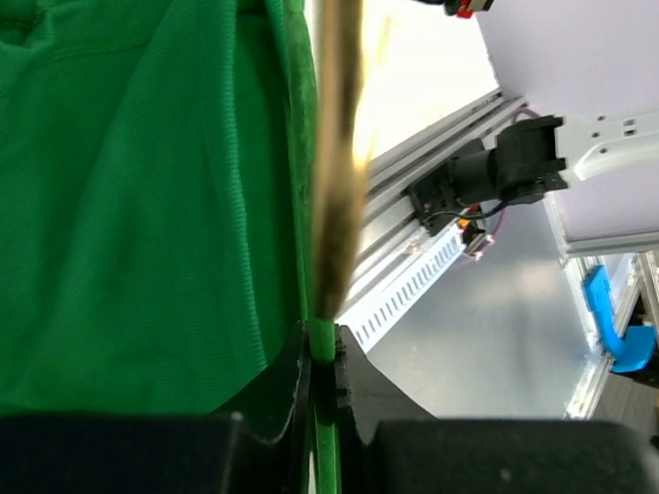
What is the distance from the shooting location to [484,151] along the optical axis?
1.853ft

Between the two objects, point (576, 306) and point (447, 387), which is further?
point (576, 306)

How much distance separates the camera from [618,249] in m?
0.818

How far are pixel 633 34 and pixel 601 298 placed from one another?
51.2 cm

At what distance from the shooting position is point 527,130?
50.7 centimetres

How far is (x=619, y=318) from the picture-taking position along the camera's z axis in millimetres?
1035

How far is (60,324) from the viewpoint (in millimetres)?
276

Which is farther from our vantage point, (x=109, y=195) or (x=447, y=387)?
(x=447, y=387)

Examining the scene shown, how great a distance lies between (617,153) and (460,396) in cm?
33.0

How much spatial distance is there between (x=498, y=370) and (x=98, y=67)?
601 millimetres

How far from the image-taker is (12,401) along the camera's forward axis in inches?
10.55

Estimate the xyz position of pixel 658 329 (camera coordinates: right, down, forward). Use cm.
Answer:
(91.9, 22.9, 125.9)

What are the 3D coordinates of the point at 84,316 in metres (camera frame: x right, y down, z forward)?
(-0.150, 0.042, 0.279)

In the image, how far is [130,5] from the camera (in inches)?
10.83

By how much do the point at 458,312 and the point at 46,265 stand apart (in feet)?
1.543

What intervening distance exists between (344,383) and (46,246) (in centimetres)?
26.4

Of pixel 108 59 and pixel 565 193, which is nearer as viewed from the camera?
pixel 108 59

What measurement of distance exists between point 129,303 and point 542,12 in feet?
2.491

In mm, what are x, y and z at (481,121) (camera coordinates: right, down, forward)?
(233, -193, 709)

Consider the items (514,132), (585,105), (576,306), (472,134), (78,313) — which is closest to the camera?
(78,313)

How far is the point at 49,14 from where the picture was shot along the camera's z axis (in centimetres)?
26.9

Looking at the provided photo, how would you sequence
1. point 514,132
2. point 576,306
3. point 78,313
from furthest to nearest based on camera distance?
point 576,306 → point 514,132 → point 78,313

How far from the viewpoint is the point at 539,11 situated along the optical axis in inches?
28.82
